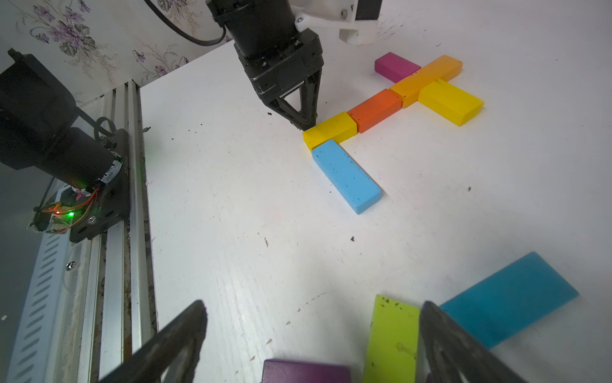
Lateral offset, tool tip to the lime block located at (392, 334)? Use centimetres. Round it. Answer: 6cm right
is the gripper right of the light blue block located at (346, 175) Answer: No
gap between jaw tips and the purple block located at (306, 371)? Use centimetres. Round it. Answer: ~8cm
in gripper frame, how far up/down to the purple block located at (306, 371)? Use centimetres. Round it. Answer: 8cm down
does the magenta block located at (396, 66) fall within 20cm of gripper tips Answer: No
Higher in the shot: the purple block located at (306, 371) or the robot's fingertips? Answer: The robot's fingertips
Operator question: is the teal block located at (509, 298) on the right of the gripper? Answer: Yes
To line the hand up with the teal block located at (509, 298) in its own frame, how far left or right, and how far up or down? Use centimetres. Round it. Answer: 13cm right, then 3cm down
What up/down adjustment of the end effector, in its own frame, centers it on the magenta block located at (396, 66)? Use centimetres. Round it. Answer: 10cm up
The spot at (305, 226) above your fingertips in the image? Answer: Yes
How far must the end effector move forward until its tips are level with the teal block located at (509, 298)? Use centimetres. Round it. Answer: ~3cm
